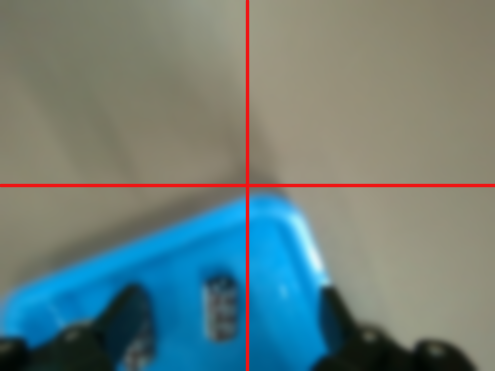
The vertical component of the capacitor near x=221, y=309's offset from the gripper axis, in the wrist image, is 4.5 centimetres down.
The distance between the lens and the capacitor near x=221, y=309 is 24.7 centimetres.
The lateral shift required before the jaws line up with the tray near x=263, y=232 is 2.2 centimetres to the right.
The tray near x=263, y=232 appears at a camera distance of 26.1 centimetres.
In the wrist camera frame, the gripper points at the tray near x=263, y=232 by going up.
